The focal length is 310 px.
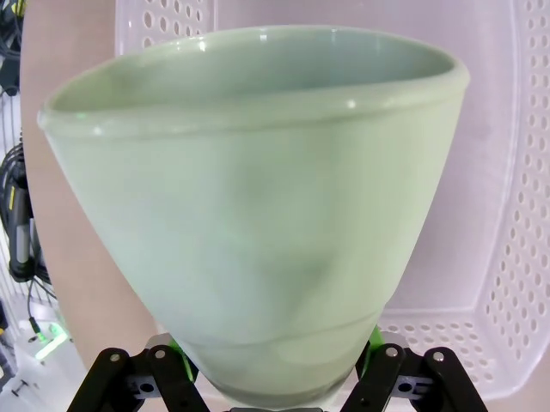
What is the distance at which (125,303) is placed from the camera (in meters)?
0.23

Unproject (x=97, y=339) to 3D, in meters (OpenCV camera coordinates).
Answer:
(-0.174, 0.118, 0.253)

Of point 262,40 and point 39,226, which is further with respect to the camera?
point 39,226

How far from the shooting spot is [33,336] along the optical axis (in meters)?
0.42

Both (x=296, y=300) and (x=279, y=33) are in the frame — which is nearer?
(x=296, y=300)

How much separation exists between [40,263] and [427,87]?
58.0 centimetres

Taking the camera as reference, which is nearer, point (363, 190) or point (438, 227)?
point (363, 190)

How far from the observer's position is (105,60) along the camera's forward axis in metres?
0.17

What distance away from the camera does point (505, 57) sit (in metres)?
0.14

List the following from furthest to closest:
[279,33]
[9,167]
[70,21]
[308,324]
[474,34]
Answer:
[9,167] → [70,21] → [474,34] → [279,33] → [308,324]

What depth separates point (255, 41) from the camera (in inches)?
4.06

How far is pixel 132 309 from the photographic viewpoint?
0.760 ft

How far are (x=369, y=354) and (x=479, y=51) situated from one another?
18.1cm

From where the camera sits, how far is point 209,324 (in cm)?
6.7

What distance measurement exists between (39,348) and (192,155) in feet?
1.90

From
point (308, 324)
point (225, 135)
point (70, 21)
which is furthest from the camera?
point (70, 21)

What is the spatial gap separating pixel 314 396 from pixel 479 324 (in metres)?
0.16

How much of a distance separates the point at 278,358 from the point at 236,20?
0.17 meters

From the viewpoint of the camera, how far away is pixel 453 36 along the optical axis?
14.4 cm

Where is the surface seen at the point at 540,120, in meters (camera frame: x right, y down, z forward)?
(0.176, -0.065, 0.147)

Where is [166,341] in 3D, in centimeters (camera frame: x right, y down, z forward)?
(-3.9, 4.4, 10.1)

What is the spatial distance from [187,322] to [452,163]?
17.1cm

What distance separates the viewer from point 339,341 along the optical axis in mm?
78
